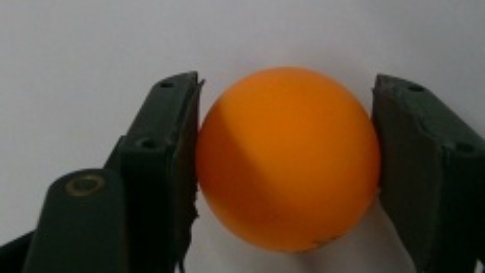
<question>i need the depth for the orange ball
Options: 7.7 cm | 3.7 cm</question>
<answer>7.7 cm</answer>
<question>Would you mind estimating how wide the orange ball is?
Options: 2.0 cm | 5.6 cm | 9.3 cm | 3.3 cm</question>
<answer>3.3 cm</answer>
